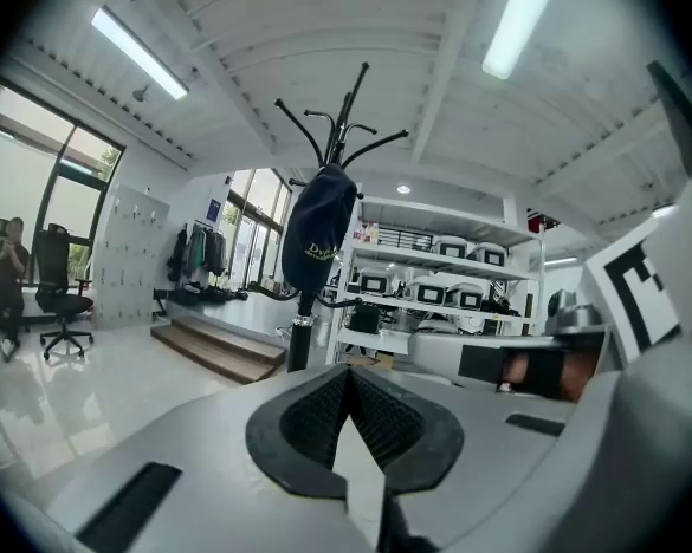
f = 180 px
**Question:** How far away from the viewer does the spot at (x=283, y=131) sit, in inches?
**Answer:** Its depth is about 72.6 inches.

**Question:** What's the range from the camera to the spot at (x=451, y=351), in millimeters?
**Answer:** Roughly 95 millimeters.

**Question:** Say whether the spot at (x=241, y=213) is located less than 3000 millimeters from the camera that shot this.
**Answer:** Nope.

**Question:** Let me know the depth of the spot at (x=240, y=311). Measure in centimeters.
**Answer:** It's roughly 291.1 centimeters from the lens.

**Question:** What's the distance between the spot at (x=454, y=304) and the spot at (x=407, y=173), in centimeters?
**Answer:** They're about 164.4 centimeters apart.

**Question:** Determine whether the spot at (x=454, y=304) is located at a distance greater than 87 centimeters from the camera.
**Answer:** Yep.

